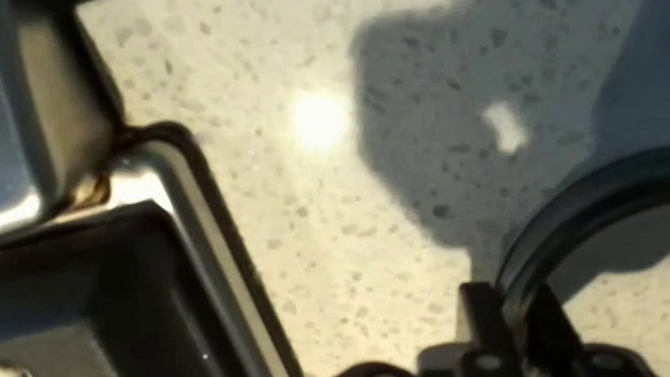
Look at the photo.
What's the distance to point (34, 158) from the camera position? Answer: 151 millimetres.
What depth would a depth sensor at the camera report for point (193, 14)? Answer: 161 millimetres.
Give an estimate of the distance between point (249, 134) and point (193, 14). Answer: 29 millimetres.
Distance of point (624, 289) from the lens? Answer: 173 millimetres.
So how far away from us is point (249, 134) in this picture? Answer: 170 millimetres.
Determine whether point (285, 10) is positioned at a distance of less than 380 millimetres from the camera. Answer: Yes.
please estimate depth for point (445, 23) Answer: 154 millimetres.
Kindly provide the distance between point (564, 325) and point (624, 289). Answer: 43 millimetres.
